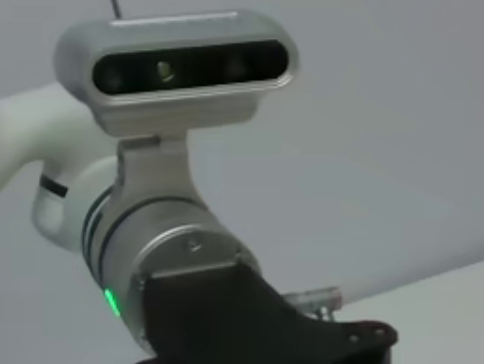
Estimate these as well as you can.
Pixel 360,344 lies at roughly 434 mm from the camera.
Of pixel 11,256 and pixel 61,164, the one nearer the lens is pixel 61,164.
From the lens, pixel 277,226 is about 935 mm away.
The z-distance from the camera to pixel 239,218 is 926 mm.
